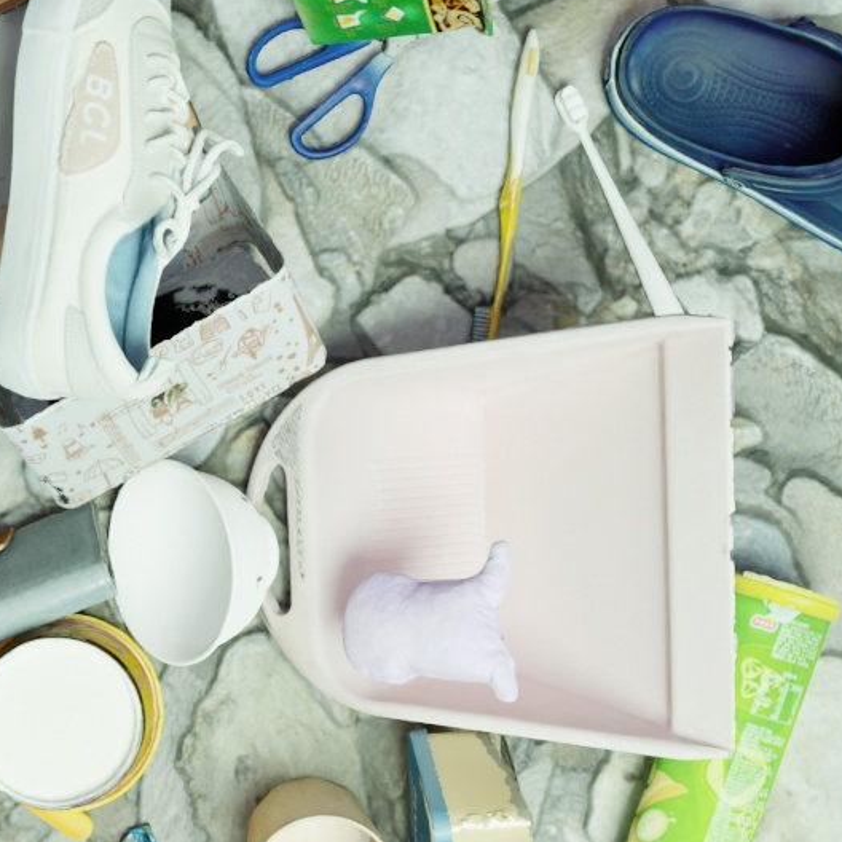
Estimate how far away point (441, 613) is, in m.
0.765
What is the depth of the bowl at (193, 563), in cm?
84.9
